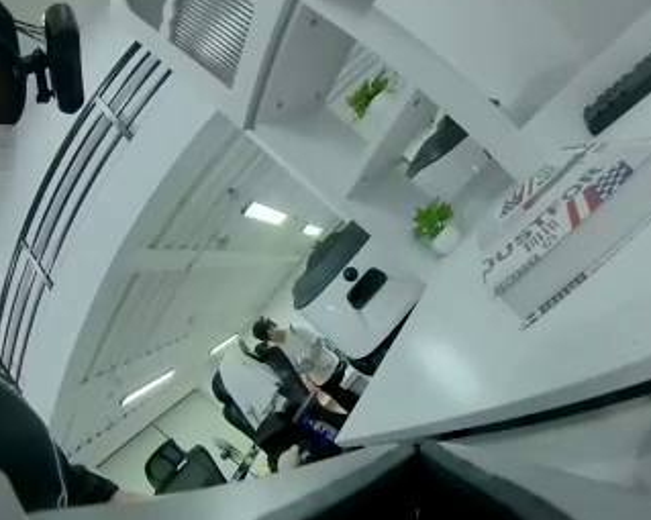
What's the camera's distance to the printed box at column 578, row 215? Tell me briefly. 0.16 m or so.
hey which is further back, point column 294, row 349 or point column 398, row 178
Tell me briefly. Point column 294, row 349 is further.
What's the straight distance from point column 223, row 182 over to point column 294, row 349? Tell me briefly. My estimate is 1.74 m.
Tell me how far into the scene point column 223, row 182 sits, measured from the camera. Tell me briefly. That's 3.10 m.
